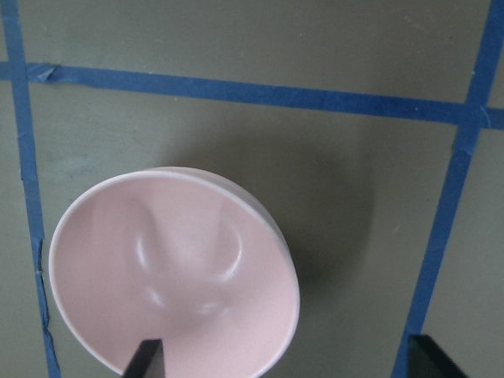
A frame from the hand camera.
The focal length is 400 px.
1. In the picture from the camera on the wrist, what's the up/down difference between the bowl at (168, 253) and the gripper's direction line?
Up: 0.020 m.
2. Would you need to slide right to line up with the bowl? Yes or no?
No.
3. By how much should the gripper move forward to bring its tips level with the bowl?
0.077 m.
